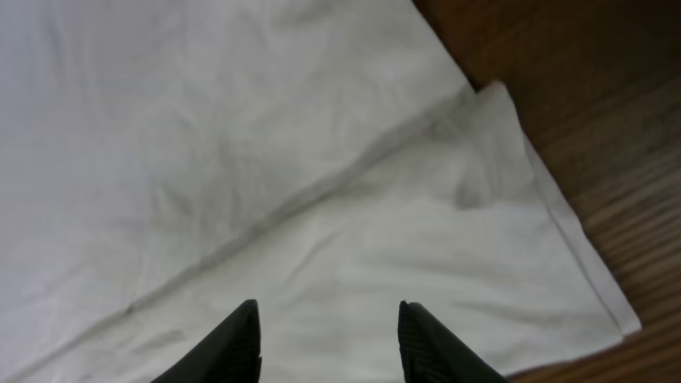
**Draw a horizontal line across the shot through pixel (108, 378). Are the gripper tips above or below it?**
The gripper tips appear above pixel (108, 378) in the shot.

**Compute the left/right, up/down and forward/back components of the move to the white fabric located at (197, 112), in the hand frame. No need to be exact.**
To get to the white fabric: 7 cm to the left, 4 cm up and 10 cm forward.

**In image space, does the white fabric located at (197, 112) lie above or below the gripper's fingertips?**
In the photo, the white fabric located at (197, 112) is above the gripper's fingertips.

